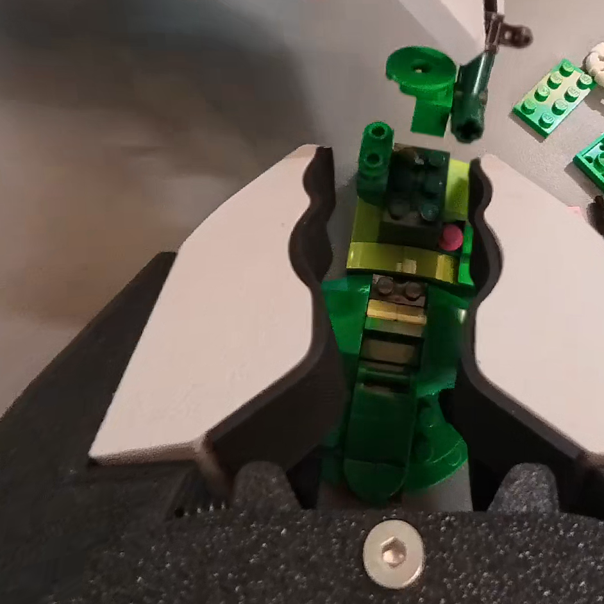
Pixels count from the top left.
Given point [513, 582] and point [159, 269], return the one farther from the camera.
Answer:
point [159, 269]
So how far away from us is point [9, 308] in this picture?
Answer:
16.7cm
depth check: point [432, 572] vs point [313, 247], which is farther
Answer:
point [313, 247]
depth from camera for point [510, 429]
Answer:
6.8cm
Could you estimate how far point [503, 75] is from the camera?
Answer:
16.9cm
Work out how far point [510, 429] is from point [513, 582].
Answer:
2.1cm
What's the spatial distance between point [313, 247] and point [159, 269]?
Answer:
2.7cm
